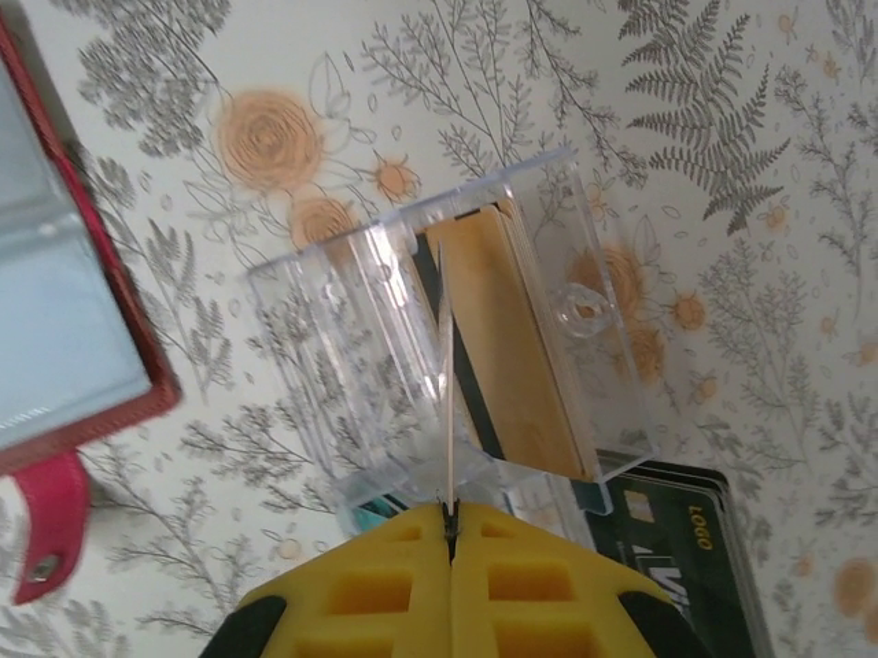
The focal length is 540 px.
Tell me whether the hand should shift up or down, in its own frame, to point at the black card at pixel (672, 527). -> Down.
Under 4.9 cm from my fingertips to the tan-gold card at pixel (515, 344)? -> No.
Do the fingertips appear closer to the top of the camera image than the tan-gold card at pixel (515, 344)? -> No.
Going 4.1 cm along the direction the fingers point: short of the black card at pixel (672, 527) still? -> Yes.
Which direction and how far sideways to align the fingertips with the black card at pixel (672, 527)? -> 71 mm right.
